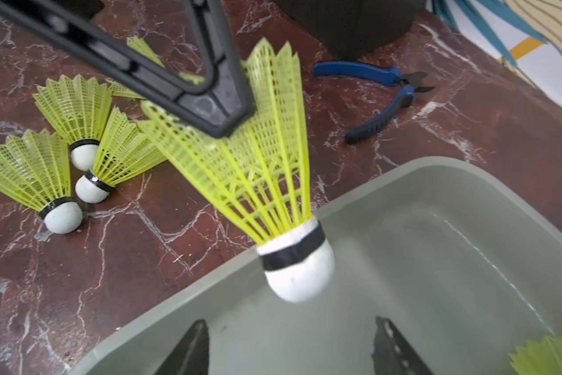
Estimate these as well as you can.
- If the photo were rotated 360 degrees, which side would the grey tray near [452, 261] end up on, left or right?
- Right.
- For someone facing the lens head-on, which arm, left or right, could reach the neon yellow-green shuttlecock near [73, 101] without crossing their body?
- Right.
